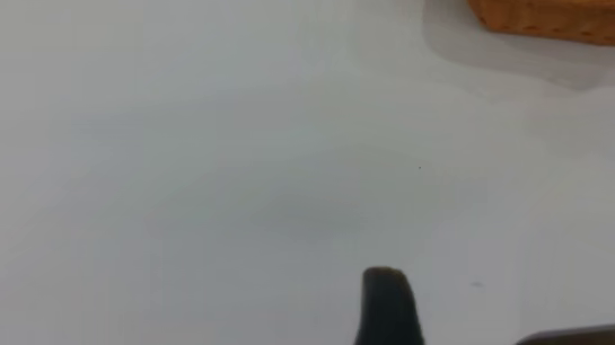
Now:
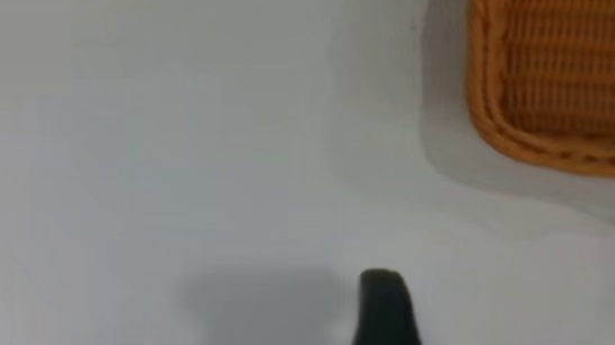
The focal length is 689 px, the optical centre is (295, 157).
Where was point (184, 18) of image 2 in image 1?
out of view
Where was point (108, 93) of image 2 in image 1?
out of view
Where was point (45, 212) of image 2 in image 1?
[123, 73]
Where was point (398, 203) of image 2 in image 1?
[403, 76]
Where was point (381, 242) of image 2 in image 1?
[389, 102]
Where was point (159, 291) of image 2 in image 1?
[207, 130]
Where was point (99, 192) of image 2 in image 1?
[166, 61]
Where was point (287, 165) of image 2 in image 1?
[315, 48]
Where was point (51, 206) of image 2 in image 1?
[127, 69]
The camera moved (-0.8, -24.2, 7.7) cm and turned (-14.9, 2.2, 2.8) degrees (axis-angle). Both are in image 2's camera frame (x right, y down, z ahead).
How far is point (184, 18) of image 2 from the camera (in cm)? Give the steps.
Match in image 1: out of view, so can't triangulate
Estimated depth ≈ 48.0 cm
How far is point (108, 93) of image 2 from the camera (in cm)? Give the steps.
Match in image 1: out of view, so can't triangulate
Estimated depth ≈ 47.0 cm
